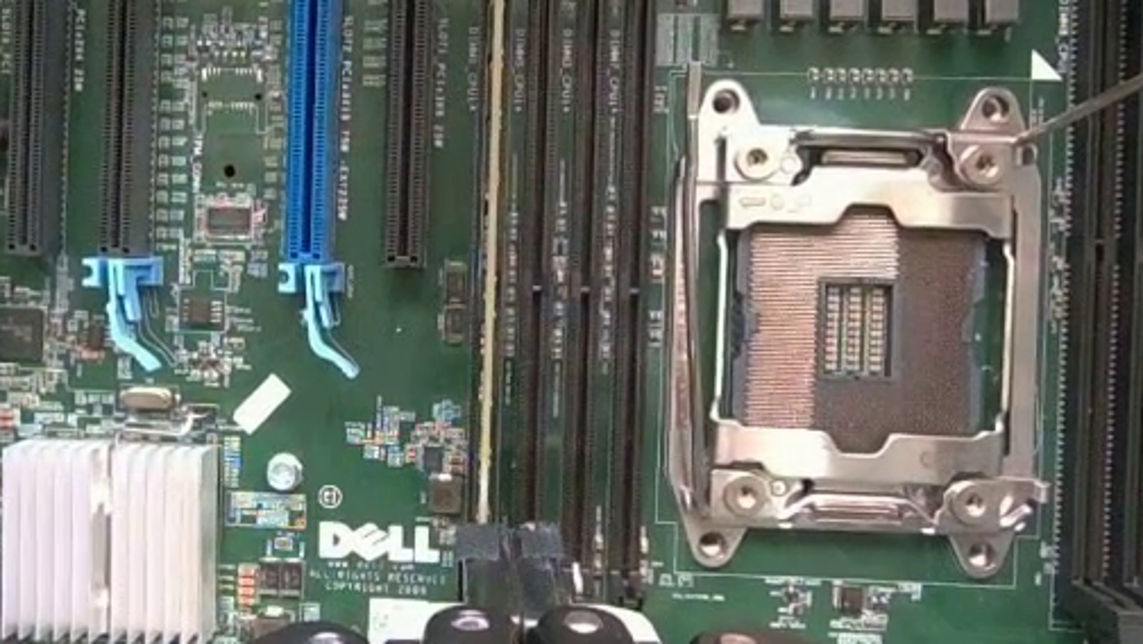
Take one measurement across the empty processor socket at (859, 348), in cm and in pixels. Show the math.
Physical size ≈ 8.3 cm
Edge pixels: (855, 531), (865, 132)
Size in pixels = √((865 − 855)² + (531 − 132)²) = 399 px
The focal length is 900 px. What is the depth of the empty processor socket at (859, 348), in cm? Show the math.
Distance from the camera = focal length × physical size ÷ size in pixels = 900 × 8.3 ÷ 399 = 18.7 cm
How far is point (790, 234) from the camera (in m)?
0.19
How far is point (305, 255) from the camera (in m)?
0.19
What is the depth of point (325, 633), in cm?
10.1
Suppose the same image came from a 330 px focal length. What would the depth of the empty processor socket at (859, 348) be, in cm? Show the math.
Distance from the camera = focal length × physical size ÷ size in pixels = 330 × 8.3 ÷ 399 = 6.9 cm
